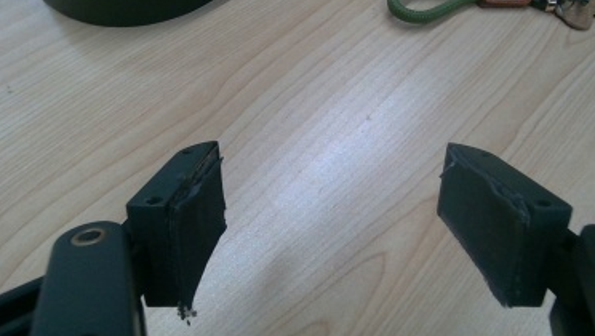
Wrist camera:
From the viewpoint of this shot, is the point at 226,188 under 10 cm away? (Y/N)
N
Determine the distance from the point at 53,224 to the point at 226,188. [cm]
8 cm or so.
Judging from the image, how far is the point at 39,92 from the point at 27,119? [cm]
~2 cm
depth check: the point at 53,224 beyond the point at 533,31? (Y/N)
N
